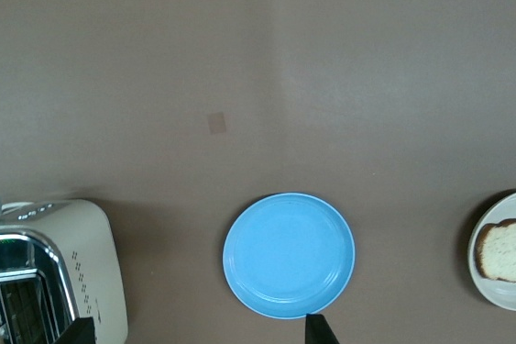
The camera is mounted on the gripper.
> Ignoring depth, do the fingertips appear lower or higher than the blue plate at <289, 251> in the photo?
lower
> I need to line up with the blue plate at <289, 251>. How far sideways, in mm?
107 millimetres to the right
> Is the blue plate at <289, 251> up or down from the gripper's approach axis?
down
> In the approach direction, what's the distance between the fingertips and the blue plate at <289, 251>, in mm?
377 millimetres
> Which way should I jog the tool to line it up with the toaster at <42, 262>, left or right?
left
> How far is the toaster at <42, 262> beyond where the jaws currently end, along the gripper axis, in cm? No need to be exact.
19 centimetres
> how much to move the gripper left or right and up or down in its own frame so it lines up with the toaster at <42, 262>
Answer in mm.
176 millimetres to the left; 29 millimetres down
